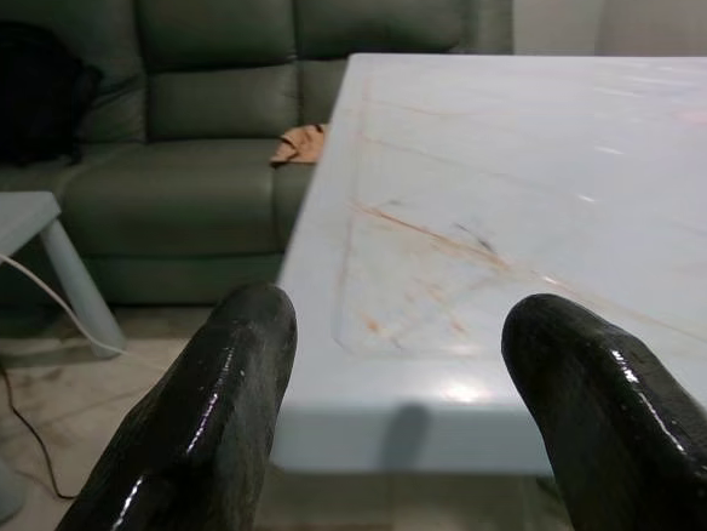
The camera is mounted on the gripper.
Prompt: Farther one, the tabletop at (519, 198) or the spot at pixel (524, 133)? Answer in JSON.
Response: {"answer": "spot at pixel (524, 133)"}

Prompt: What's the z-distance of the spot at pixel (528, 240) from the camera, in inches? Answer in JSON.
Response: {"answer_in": 11.8}

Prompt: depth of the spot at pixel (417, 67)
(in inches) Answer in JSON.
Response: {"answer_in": 32.6}

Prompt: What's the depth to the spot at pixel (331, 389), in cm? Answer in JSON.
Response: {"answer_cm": 19.4}

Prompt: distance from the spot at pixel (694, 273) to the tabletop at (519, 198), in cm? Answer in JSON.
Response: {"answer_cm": 12.3}

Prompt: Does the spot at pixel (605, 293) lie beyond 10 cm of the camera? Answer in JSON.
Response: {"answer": true}

